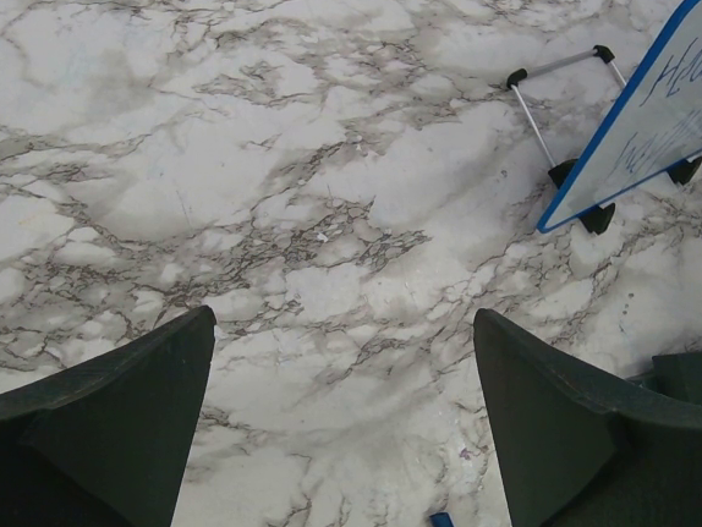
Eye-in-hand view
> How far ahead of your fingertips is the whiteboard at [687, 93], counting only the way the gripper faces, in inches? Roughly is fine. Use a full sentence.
Along the gripper's pointing direction, the whiteboard at [687, 93] lies ahead of the fingertips by 9 inches.
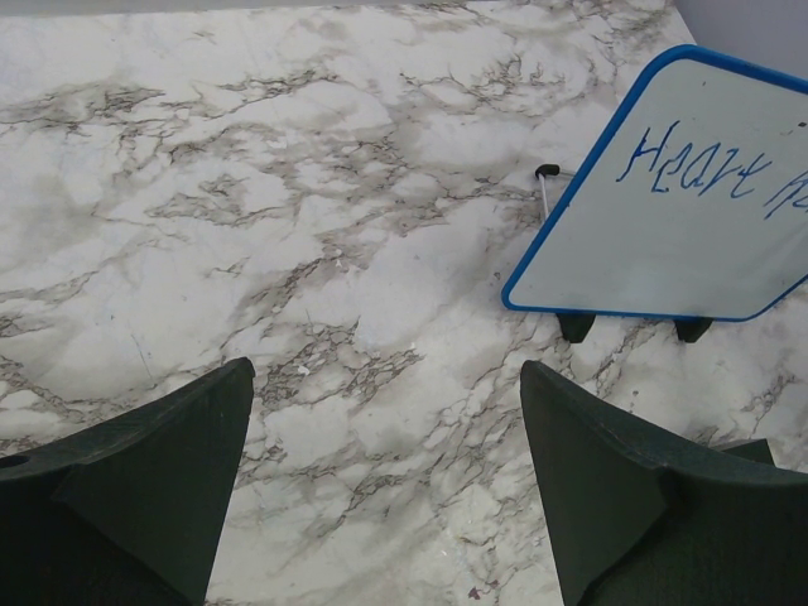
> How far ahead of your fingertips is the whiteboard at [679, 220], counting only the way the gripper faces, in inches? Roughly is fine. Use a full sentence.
Along the gripper's pointing direction, the whiteboard at [679, 220] lies ahead of the fingertips by 8 inches.
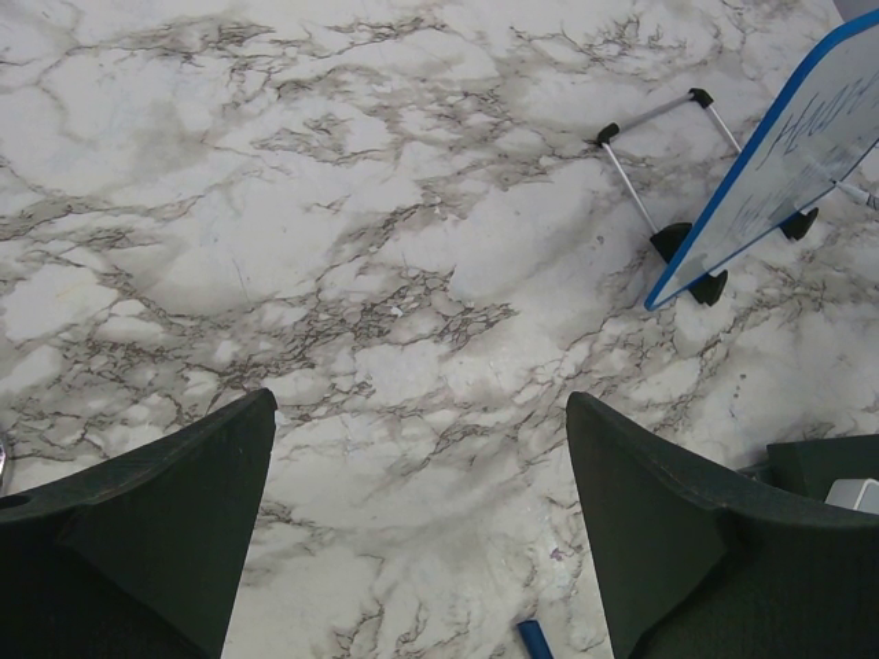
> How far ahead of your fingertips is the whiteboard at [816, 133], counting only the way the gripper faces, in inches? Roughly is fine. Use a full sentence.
Along the gripper's pointing direction, the whiteboard at [816, 133] lies ahead of the fingertips by 9 inches.
